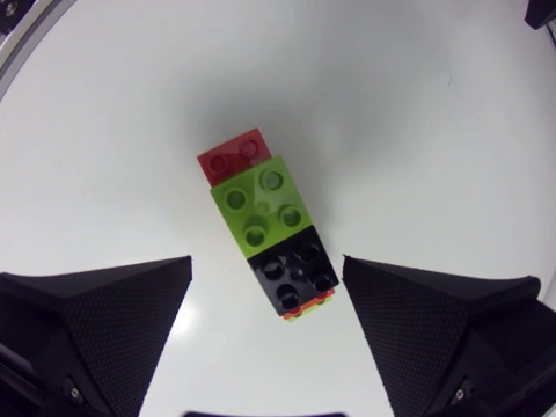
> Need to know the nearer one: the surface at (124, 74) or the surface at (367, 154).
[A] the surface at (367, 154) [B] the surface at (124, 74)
[B]
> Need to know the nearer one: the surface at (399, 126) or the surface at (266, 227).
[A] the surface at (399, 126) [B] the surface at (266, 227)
[B]
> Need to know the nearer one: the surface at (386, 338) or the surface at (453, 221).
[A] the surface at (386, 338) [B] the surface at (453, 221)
[A]
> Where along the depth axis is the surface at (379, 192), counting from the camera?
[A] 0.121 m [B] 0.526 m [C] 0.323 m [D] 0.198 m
[D]
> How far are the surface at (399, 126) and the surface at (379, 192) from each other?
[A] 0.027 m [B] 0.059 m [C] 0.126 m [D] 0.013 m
[B]
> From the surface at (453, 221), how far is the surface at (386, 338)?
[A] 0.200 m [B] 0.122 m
[A]
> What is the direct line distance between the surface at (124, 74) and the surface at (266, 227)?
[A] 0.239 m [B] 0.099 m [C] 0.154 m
[C]
